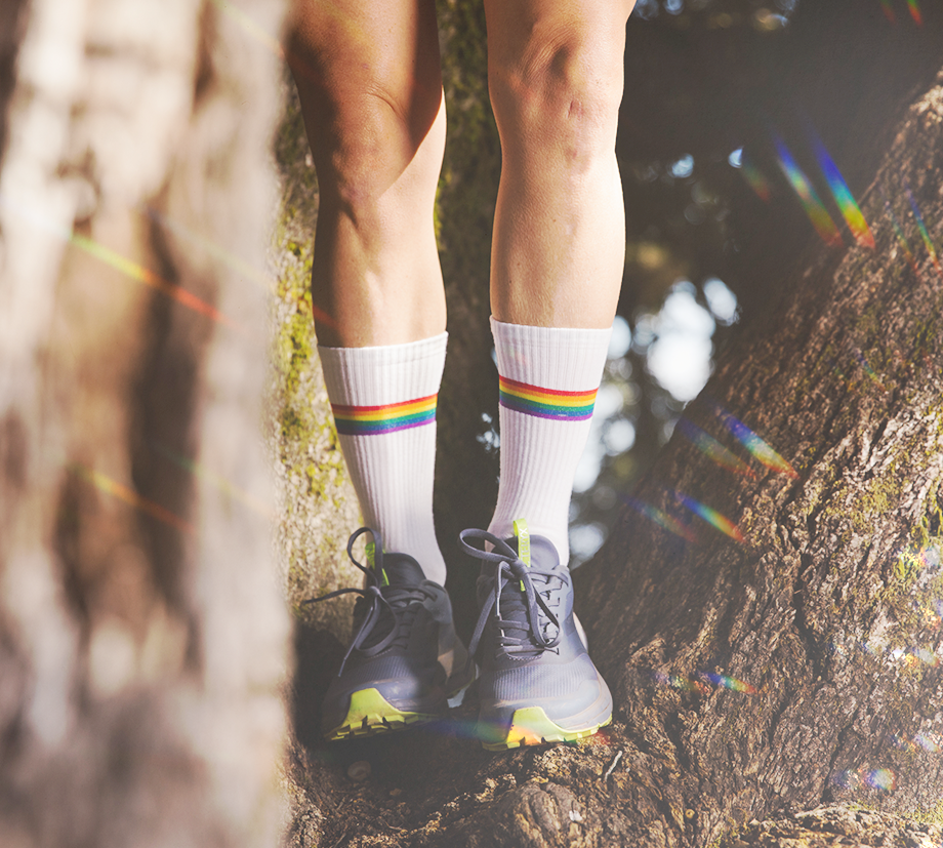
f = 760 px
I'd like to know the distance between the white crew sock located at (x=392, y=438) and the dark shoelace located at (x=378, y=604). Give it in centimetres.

About 13.6 centimetres, straight-line.

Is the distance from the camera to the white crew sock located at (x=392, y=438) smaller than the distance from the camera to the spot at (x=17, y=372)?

no

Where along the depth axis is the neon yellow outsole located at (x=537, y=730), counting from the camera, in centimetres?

I'd say 53.2 centimetres.

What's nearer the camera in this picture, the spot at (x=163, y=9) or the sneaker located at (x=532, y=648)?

The spot at (x=163, y=9) is closer to the camera.

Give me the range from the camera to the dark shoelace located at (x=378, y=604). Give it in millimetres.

I'd say 612 millimetres.

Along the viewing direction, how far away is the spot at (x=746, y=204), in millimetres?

Looks like 864 millimetres.

